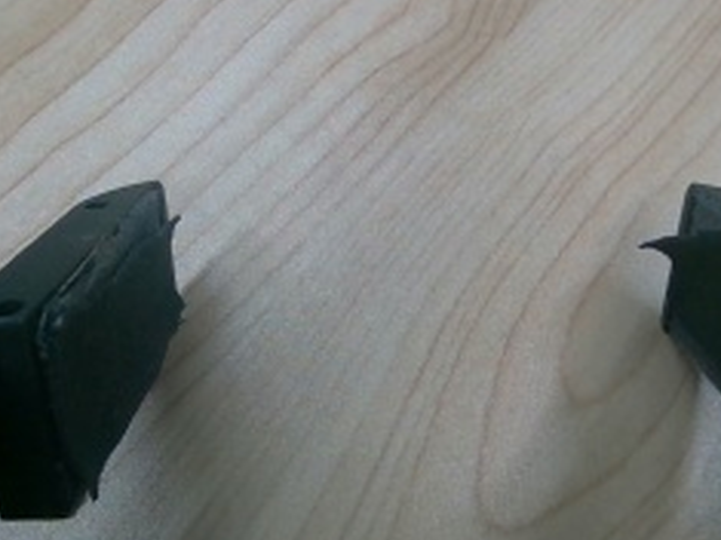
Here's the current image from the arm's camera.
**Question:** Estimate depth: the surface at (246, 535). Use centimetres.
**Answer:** The camera sees the surface at (246, 535) at a depth of 9.3 centimetres.

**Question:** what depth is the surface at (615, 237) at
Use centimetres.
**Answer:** The camera sees the surface at (615, 237) at a depth of 10.8 centimetres.

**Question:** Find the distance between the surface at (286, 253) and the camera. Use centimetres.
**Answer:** The distance between the lens and the surface at (286, 253) is 10.8 centimetres.

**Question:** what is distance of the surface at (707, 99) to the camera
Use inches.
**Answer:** Seen from the camera, the surface at (707, 99) lies at a depth of 4.6 inches.

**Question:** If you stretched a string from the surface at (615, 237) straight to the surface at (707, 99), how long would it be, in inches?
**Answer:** The vector from the surface at (615, 237) to the surface at (707, 99) has a length of 1.4 inches.

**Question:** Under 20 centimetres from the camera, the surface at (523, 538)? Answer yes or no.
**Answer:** yes

